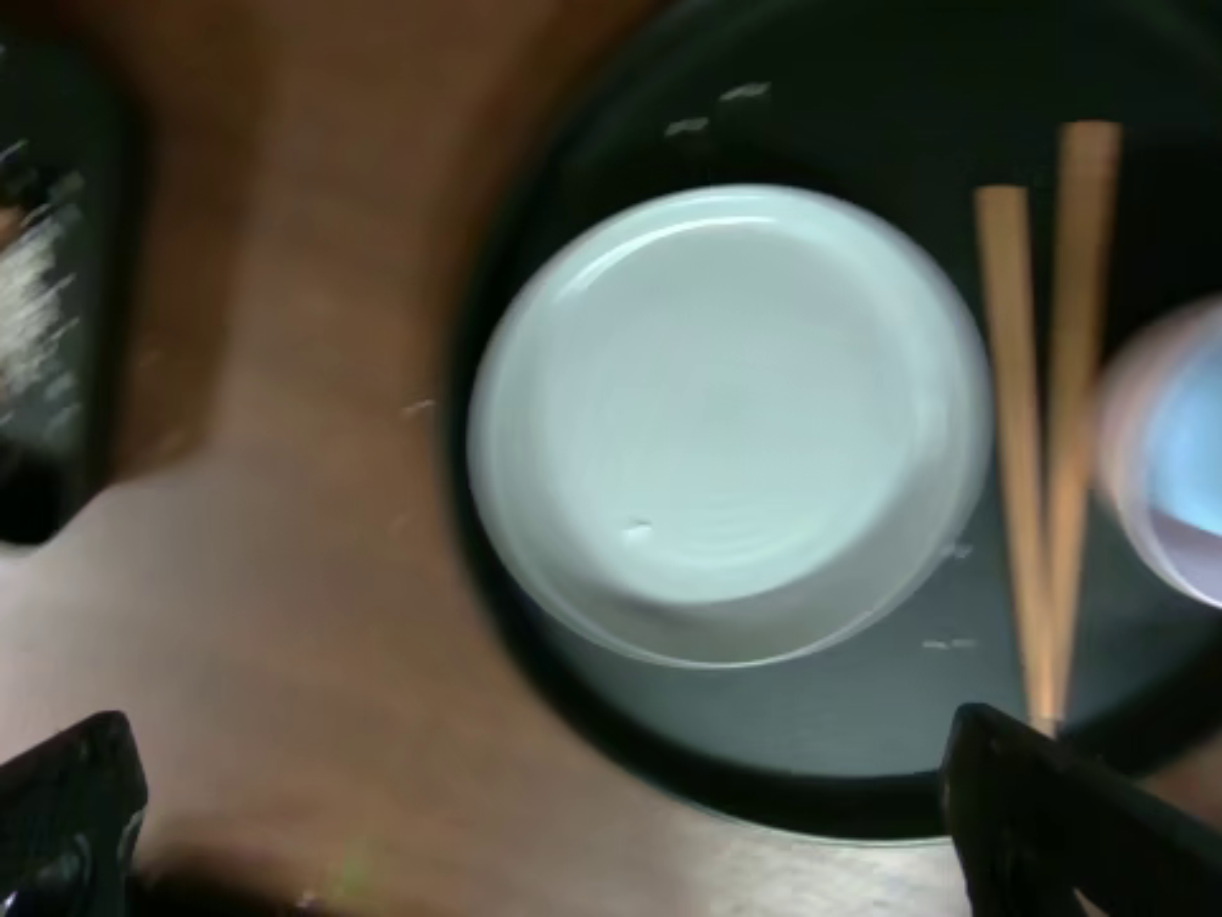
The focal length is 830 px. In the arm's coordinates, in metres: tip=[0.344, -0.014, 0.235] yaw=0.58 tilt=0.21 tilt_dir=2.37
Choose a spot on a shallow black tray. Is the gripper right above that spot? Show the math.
Shallow black tray: pixel (912, 110)
Spot straight below the gripper: (577, 395)
Offset right in the image: about 0.118 m
Offset up in the image: about 0.104 m
Image right, in the arm's axes = (cos(yaw), sin(yaw)) = (cos(0.58), sin(0.58)) = (0.836, 0.548)
Image up, in the arm's axes = (-sin(yaw), cos(yaw)) = (-0.548, 0.836)
Move = offset right * image right + offset up * image up = 0.118 * (0.836, 0.548) + 0.104 * (-0.548, 0.836) = (0.042, 0.152) m
New position = tip + move = (0.344, -0.014) + (0.042, 0.152) = (0.386, 0.138) m
Length of the move = sqrt(0.042^2 + 0.152^2) = 0.158 m
Lined up (within 0.02 m)? 0.158 >= 0.02, so no
